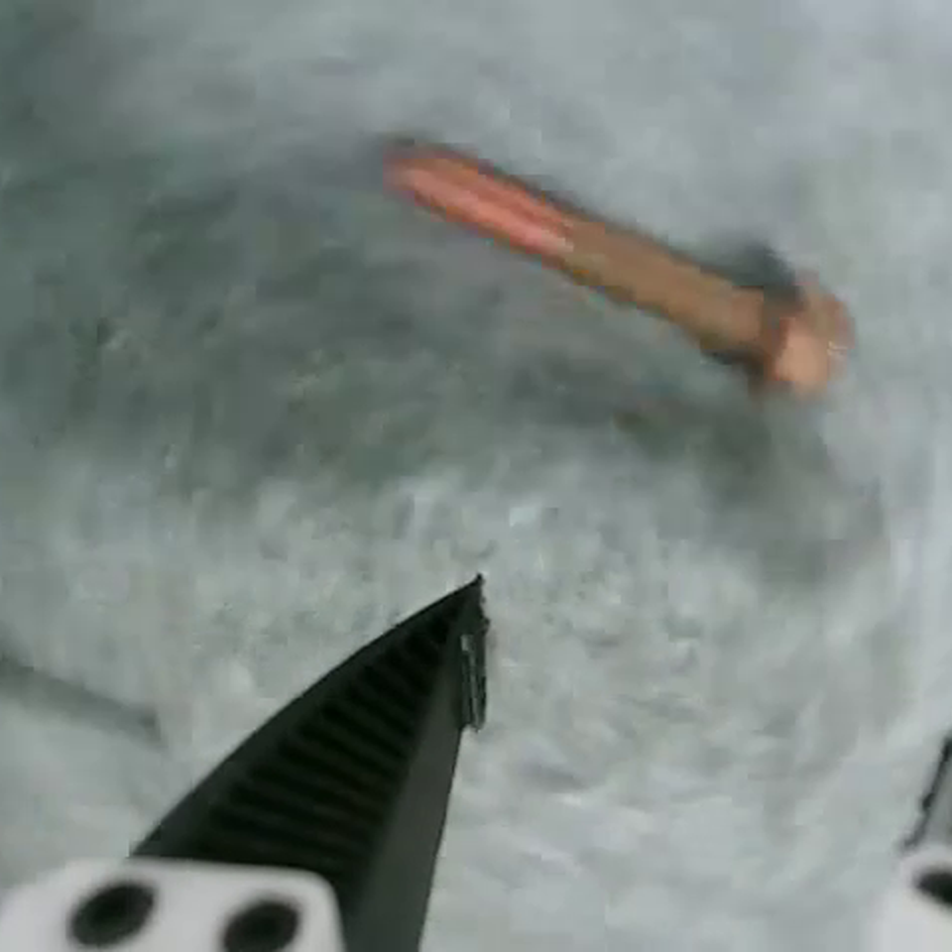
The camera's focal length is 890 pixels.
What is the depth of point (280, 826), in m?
0.085
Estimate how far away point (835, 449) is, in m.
0.151
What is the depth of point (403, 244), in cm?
14.7
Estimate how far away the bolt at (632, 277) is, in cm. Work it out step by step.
Real size ≈ 7.5 cm
Edge pixels: (419, 203), (848, 353)
Size in the image = √((848 − 419)² + (353 − 203)²) = 454 px
Depth = focal length × real size ÷ size in the image = 890 × 7.5 ÷ 454 = 14.7 cm
